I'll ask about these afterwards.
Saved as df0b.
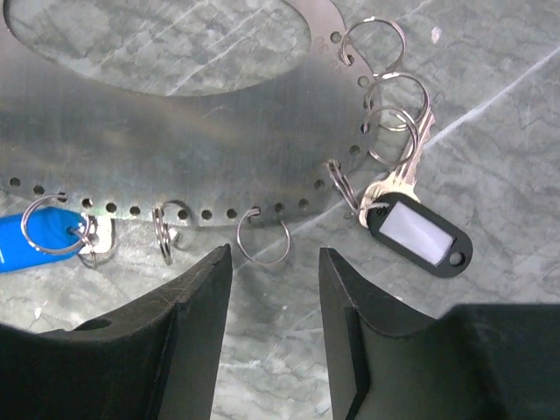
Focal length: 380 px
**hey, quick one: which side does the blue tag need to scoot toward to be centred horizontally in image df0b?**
Right.

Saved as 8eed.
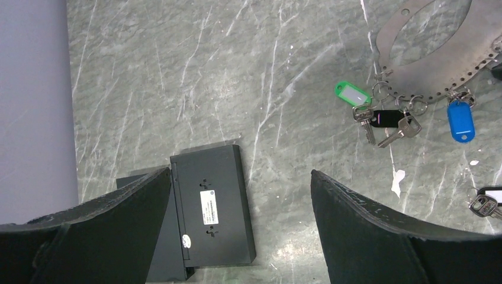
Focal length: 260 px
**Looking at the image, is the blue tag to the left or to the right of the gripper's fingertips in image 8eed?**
Right.

